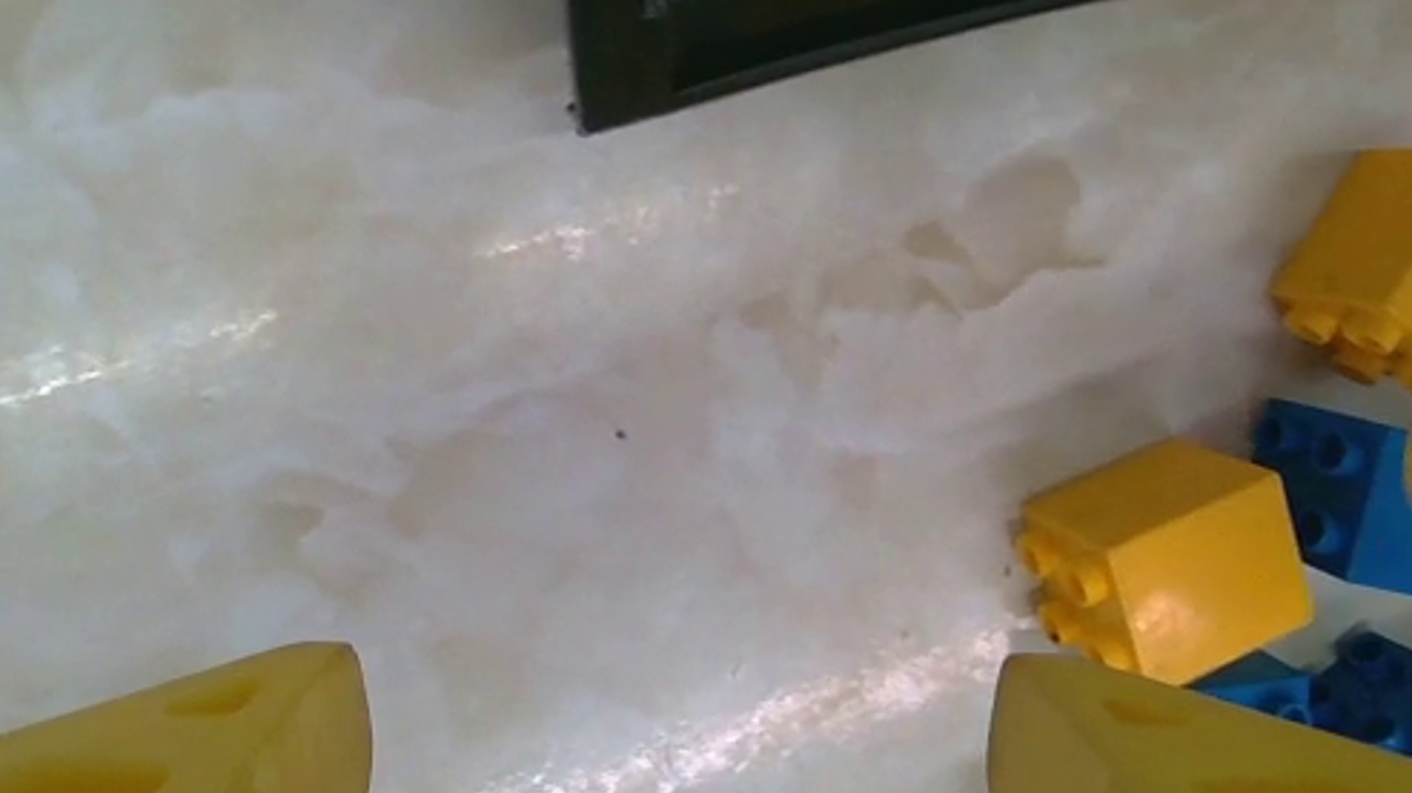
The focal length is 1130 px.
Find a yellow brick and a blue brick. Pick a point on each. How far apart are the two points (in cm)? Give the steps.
Yellow brick: pixel (1164, 556), depth ~ 20.8 cm
Blue brick: pixel (1381, 694), depth ~ 23.9 cm
Offset across the image ~ 7.2 cm
Depth offset = 23.9 - 20.8 = 3.1 cm
Straight-line distance = sqrt(offset across the image**2 + depth offset**2) = sqrt(7.2**2 + 3.1**2) = 7.8 cm
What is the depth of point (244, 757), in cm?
7.1
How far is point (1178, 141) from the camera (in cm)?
23.5
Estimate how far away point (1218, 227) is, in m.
0.24
